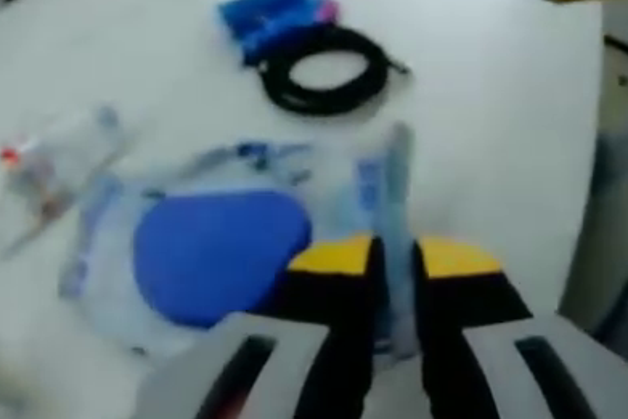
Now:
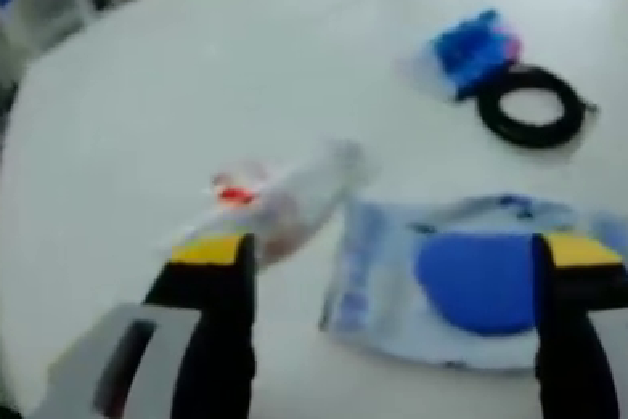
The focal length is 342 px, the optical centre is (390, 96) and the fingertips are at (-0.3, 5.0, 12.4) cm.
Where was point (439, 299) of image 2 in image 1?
[142, 277]
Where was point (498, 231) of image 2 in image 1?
[223, 190]
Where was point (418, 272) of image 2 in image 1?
[133, 243]
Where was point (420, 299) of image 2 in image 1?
[131, 274]
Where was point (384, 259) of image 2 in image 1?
[110, 227]
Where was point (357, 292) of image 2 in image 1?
[82, 261]
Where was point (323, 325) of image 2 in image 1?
[56, 288]
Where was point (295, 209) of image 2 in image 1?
[55, 173]
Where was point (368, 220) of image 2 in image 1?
[107, 186]
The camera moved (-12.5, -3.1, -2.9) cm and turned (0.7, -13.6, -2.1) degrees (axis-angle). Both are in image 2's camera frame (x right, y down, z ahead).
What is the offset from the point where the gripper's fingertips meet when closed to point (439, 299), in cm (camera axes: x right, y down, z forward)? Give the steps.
Match in image 1: (142, 277)
Lens distortion: too large to triangulate
Estimated depth ≈ 17.9 cm
Right of the camera ≈ 2.9 cm
Down from the camera ≈ 12.2 cm
Offset = (right, down, depth) - fingertips = (2.9, 12.2, 17.9) - (-0.3, 5.0, 12.4) = (3.2, 7.2, 5.5) cm
Would closing now pinch that exact spot? no
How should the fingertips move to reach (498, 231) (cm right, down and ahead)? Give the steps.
Match in image 1: (223, 190)
Lens distortion: too large to triangulate
Estimated depth ≈ 22.0 cm
Right of the camera ≈ 7.6 cm
Down from the camera ≈ 9.6 cm
Offset = (right, down, depth) - fingertips = (7.6, 9.6, 22.0) - (-0.3, 5.0, 12.4) = (7.9, 4.6, 9.6) cm
Would closing now pinch that exact spot? no
